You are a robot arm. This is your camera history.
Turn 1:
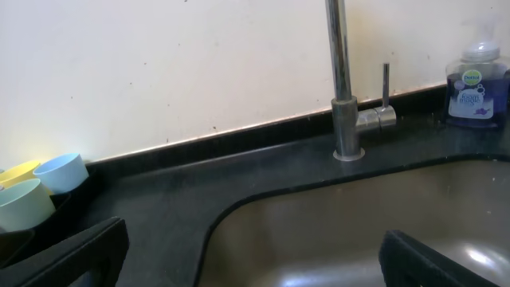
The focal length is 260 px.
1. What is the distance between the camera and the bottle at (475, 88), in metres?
0.424 m
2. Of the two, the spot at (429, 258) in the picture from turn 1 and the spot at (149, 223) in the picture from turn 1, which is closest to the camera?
The spot at (429, 258) in the picture from turn 1
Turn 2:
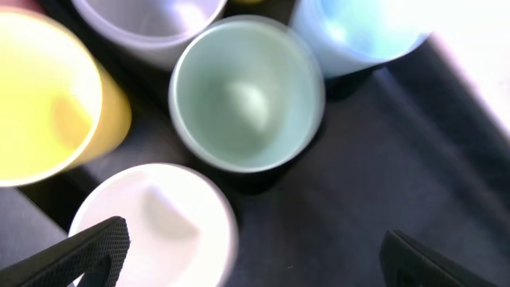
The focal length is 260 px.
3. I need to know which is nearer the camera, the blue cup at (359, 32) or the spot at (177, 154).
The blue cup at (359, 32)
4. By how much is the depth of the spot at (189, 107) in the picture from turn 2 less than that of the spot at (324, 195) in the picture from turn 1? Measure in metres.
0.241 m
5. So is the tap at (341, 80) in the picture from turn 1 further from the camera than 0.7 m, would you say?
No
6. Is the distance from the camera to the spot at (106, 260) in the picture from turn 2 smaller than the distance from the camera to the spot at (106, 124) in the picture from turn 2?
Yes
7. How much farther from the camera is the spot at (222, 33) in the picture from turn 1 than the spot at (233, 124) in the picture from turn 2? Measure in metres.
0.247 m
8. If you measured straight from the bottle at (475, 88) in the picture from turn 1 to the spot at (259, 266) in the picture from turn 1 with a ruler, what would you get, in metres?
0.451 m
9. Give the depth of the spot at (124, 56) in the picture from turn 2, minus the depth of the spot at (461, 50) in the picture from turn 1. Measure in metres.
-0.263 m
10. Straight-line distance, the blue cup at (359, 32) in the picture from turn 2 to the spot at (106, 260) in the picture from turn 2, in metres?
0.171 m
